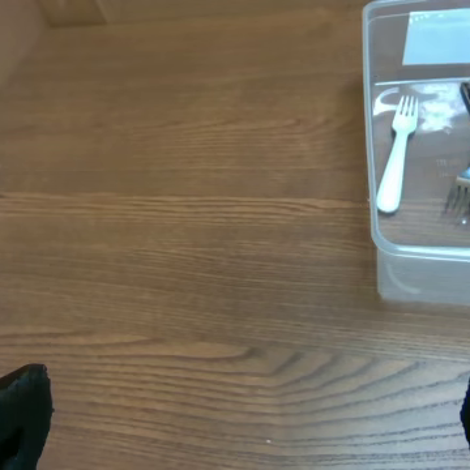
fingertips to the white plastic fork at (405,123) - 17 inches.
